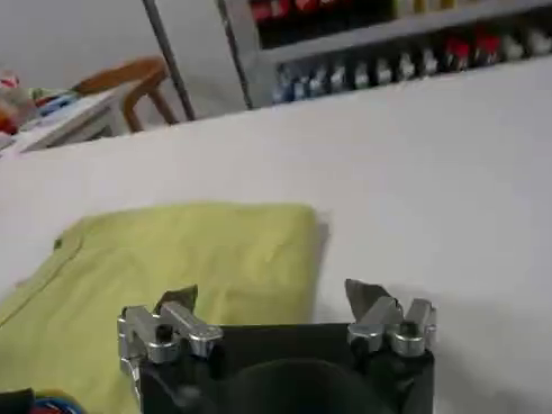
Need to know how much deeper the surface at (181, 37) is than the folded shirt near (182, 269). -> 157.0 cm.
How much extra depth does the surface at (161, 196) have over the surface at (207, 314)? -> 17.3 cm.
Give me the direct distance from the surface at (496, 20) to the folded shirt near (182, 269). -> 133.2 cm.
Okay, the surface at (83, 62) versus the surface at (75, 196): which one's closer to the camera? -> The surface at (75, 196).
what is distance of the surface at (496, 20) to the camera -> 118.9 cm.
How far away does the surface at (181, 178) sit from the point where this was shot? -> 45.2 cm.
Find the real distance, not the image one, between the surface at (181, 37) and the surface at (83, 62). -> 67.2 cm.
